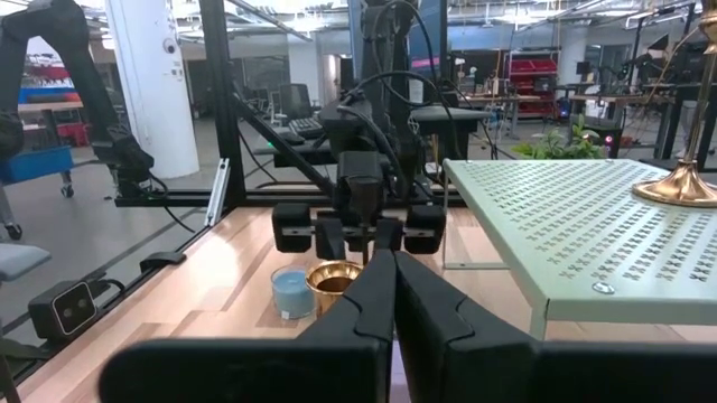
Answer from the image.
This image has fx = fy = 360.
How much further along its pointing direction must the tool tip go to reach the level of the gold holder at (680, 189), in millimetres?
roughly 185 millimetres
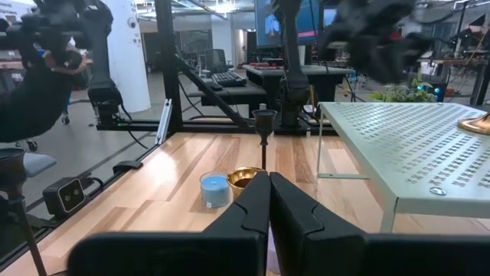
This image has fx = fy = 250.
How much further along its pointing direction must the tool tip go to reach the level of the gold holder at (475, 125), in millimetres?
roughly 182 millimetres
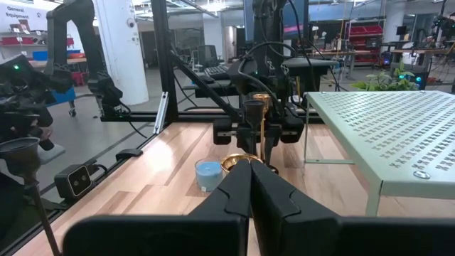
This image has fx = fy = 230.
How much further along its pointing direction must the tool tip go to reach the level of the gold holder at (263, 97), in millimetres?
roughly 320 millimetres
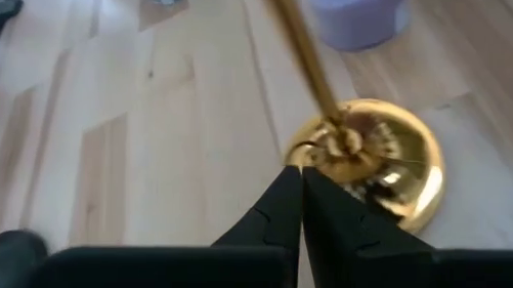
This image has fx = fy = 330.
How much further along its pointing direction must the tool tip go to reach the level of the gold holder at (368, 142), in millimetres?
roughly 22 millimetres
